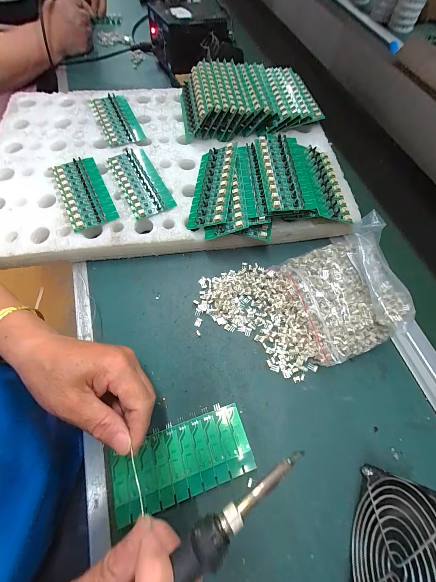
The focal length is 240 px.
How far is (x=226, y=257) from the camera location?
35.6 centimetres

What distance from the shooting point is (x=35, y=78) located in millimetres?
528

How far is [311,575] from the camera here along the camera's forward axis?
21.5cm

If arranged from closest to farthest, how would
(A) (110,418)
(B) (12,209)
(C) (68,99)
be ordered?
(A) (110,418)
(B) (12,209)
(C) (68,99)

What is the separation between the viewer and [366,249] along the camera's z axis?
28.6cm

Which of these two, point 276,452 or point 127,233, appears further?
point 127,233

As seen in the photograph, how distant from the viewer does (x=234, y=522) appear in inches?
5.50

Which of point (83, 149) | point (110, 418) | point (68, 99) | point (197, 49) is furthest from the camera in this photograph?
point (197, 49)

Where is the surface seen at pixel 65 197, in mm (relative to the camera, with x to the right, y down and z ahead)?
(-220, -135, 344)

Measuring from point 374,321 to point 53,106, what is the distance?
2.114ft

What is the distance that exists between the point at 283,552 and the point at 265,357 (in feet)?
0.585

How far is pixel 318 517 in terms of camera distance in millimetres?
232

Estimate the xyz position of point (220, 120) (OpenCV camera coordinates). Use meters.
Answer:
(0.004, -0.281, 0.392)

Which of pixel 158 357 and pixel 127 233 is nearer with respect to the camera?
pixel 158 357

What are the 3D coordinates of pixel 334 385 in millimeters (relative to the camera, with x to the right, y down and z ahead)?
(140, 113, 285)

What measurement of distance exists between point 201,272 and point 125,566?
0.916 feet

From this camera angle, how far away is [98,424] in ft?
0.609

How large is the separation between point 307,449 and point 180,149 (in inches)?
18.38

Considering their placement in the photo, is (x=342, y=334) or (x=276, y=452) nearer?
(x=276, y=452)

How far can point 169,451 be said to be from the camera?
9.74 inches

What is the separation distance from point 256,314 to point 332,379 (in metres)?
0.119

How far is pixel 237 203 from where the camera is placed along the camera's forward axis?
320 millimetres

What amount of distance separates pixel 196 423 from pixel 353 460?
0.172m
